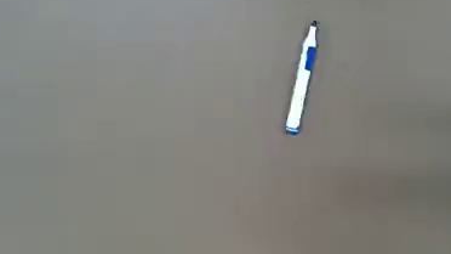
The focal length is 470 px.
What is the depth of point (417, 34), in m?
0.55
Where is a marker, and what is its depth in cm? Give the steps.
Location: (310, 41)
Edge pixels: (291, 134), (315, 21)
Size in the image = √((315 - 291)² + (134 - 21)²) = 116 px
Actual size ≈ 13.7 cm
Distance from the camera = focal length × actual size / size in the image = 470 × 13.7 / 116 = 55.5 cm
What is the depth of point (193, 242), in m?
0.61
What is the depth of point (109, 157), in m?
0.60
